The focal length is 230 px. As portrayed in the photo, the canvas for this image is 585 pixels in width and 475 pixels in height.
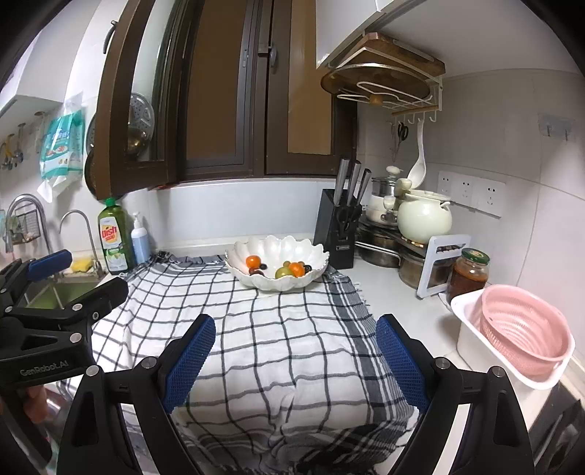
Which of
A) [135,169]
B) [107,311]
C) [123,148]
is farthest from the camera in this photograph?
[135,169]

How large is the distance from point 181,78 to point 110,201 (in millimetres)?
530

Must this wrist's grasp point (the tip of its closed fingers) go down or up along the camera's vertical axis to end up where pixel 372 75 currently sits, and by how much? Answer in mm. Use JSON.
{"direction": "up", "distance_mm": 468}

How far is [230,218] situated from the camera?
2.407 ft

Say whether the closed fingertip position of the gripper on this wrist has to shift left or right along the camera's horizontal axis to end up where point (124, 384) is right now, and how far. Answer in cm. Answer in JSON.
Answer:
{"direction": "left", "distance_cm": 6.7}

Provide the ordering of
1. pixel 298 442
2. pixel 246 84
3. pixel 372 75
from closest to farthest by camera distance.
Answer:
pixel 298 442 < pixel 372 75 < pixel 246 84

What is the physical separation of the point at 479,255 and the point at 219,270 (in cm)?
71.7

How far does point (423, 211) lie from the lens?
0.482 metres

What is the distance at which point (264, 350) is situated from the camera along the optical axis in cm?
36.7

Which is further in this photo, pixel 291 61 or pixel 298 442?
pixel 291 61

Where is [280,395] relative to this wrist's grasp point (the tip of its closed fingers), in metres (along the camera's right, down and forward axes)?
(-0.023, 0.172, 0.148)

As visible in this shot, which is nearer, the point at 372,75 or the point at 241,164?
the point at 372,75

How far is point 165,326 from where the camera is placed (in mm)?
399

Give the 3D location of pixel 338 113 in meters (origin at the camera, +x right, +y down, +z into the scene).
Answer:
(0.163, -0.534, 0.741)

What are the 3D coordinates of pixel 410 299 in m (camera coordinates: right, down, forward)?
(0.295, 0.123, 0.522)

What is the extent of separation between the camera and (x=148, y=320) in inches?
15.99

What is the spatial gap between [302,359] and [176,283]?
0.418 m

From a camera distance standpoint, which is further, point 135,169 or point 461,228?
point 461,228

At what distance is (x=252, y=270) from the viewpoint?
2.030 feet

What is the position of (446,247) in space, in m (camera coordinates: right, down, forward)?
(0.377, -0.009, 0.473)

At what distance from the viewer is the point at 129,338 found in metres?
0.339

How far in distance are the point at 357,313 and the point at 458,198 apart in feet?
1.510

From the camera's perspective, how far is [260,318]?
45.6 centimetres

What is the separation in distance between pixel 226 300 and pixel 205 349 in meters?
0.434

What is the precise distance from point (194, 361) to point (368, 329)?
0.398 meters

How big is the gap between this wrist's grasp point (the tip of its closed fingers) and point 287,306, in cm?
37.9

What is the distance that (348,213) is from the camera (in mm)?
590
